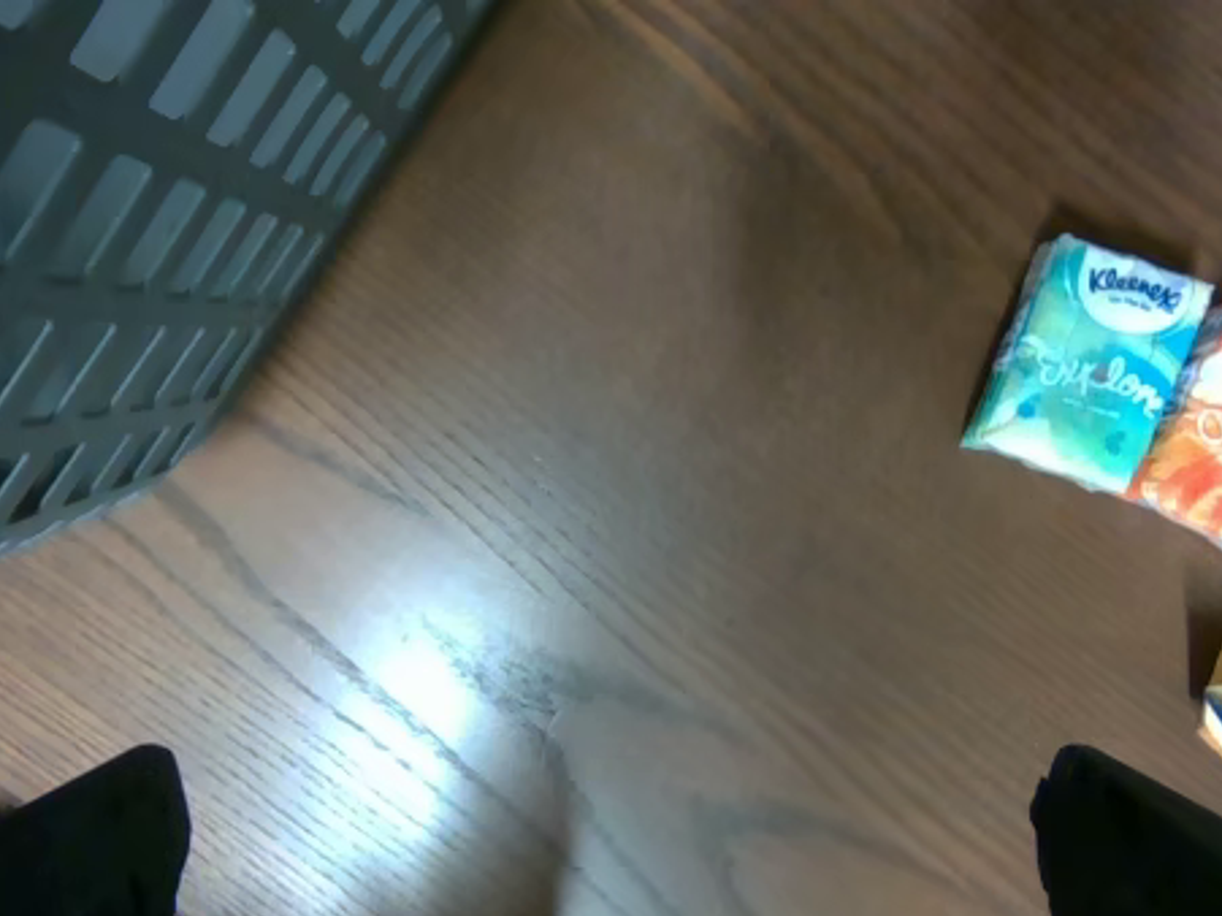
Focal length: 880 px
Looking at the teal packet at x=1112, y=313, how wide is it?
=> The estimated width of the teal packet at x=1112, y=313 is 5.4 centimeters.
